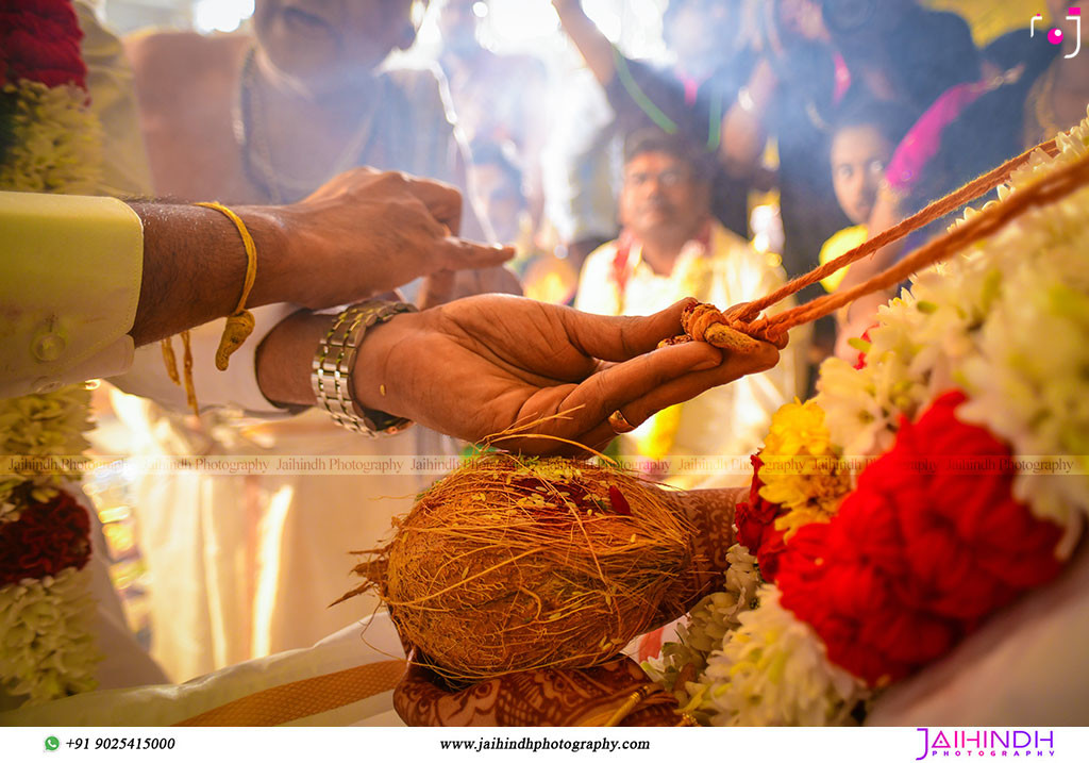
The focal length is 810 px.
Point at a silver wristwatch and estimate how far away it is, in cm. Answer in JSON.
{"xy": [345, 363], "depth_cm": 40.8}
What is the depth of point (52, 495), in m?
0.450
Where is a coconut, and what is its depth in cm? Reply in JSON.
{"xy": [534, 568], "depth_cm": 28.3}
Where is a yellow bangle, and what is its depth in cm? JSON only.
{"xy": [239, 313], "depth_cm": 39.6}
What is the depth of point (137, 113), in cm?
59.4
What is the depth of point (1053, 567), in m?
0.215
